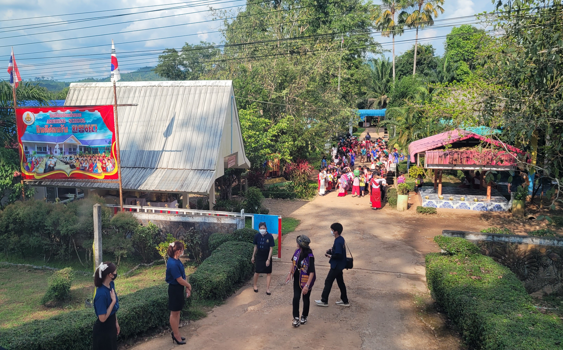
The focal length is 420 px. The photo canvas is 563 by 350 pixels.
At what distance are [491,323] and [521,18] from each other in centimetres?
1003

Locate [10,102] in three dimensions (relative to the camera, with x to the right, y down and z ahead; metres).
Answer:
(-9.73, -2.61, 15.13)

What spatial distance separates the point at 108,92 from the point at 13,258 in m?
7.19

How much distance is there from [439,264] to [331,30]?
3889cm

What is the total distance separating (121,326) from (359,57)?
4463 cm

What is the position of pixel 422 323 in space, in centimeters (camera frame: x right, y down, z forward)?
(255, 269, 762)

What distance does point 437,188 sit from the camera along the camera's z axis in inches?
786

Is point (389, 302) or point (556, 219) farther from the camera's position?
point (556, 219)

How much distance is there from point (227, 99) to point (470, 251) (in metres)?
9.74

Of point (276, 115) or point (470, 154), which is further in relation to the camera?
point (276, 115)

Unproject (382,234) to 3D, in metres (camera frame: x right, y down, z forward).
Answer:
(3.51, 2.07, 14.69)

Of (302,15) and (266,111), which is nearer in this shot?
(266,111)

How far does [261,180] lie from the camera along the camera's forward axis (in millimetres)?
21688

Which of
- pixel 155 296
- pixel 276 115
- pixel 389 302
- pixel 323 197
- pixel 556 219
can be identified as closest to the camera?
pixel 155 296

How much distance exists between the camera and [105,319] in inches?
201

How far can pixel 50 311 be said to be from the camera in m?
8.75

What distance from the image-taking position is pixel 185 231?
12.2 m

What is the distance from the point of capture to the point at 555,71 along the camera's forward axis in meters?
11.1

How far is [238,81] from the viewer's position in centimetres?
2222

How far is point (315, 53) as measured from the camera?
91.0 feet

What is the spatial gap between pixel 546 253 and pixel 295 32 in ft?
94.8

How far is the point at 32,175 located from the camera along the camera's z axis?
14000mm

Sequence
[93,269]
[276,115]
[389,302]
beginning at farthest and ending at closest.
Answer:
[276,115], [93,269], [389,302]
